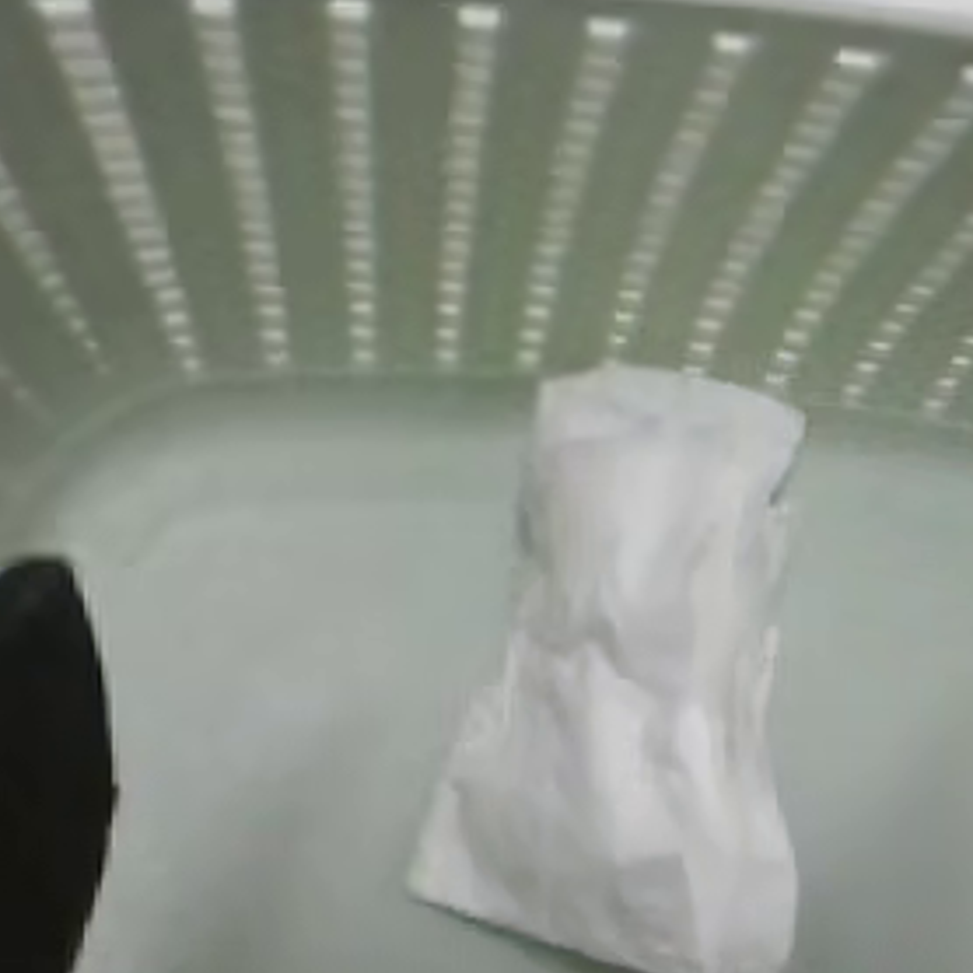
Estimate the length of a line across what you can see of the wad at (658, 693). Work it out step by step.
Real size ~ 6.9 cm
Opposite edges: (588, 955), (741, 388)
Size in pixels = sqrt((741 - 588)**2 + (955 - 388)**2) = 587 px
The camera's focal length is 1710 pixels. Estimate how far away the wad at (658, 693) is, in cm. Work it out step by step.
Depth = focal length * real size / size in pixels = 1710 * 6.9 / 587 = 20.1 cm
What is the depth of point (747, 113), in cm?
15.7
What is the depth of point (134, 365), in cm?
20.2
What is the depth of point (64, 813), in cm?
11.1
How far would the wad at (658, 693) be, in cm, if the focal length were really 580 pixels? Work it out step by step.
Depth = focal length * real size / size in pixels = 580 * 6.9 / 587 = 6.8 cm
